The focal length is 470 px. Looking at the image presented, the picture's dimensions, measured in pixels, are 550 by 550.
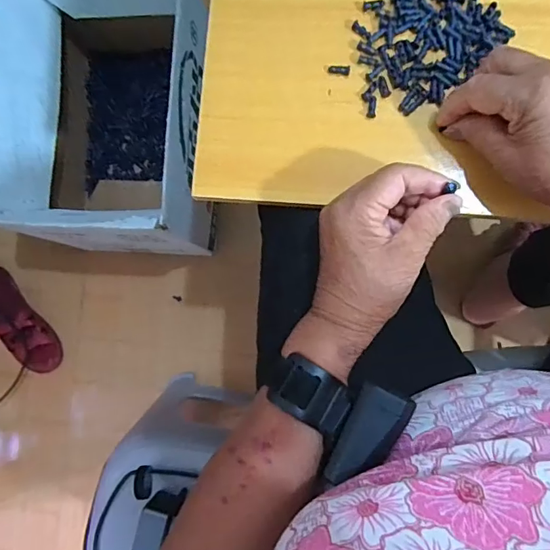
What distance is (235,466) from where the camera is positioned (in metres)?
0.30

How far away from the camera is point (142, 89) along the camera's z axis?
0.92m

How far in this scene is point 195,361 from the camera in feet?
2.97

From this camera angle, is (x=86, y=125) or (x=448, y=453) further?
(x=86, y=125)

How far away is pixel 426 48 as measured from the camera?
0.36 meters

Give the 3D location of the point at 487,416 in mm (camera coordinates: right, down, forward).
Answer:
(134, 89, 292)

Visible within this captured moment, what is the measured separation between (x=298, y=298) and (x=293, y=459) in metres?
0.13

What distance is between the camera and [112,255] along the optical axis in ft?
3.01

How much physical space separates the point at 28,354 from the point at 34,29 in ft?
1.84

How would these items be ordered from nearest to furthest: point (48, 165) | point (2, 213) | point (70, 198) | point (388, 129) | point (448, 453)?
point (448, 453)
point (388, 129)
point (2, 213)
point (48, 165)
point (70, 198)

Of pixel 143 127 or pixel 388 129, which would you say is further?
pixel 143 127

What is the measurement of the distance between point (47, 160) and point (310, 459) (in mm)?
692

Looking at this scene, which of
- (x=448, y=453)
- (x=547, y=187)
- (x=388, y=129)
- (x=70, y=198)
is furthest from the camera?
(x=70, y=198)

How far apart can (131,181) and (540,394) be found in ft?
2.59

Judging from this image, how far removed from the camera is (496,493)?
0.721ft

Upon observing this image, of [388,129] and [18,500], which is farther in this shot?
[18,500]

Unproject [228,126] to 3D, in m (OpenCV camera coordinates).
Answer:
(-0.037, -0.117, 0.378)

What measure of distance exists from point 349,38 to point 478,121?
12.4 cm

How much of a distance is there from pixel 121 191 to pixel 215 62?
563mm

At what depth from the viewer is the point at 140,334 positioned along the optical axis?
911 millimetres

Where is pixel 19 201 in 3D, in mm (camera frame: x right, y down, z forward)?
(-389, -112, 733)

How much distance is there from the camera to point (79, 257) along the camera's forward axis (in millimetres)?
938

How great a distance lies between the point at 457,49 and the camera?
0.36 meters
